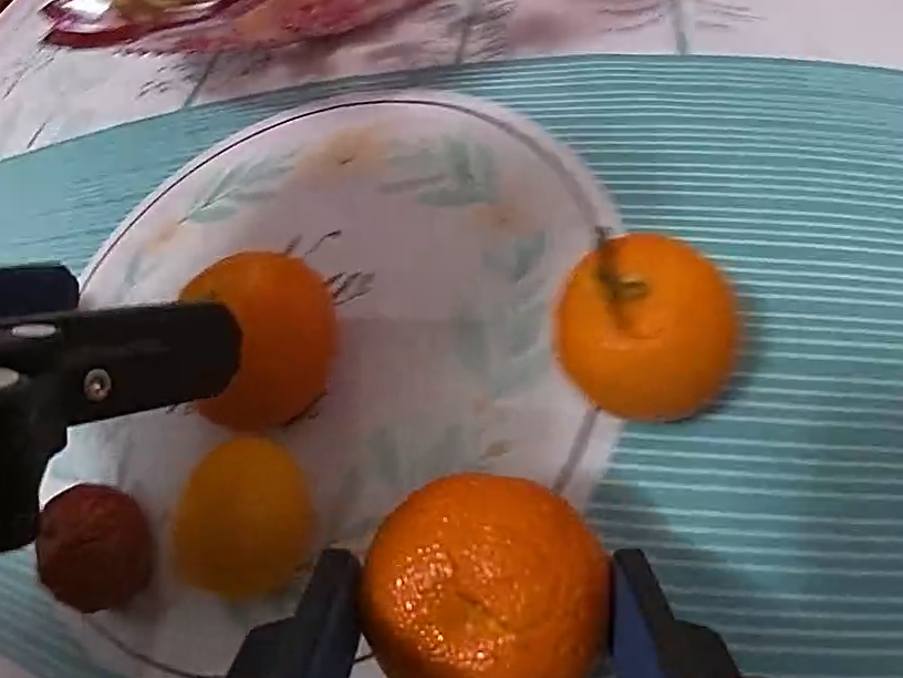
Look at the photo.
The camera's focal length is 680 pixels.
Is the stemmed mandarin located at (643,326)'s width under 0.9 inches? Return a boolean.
false
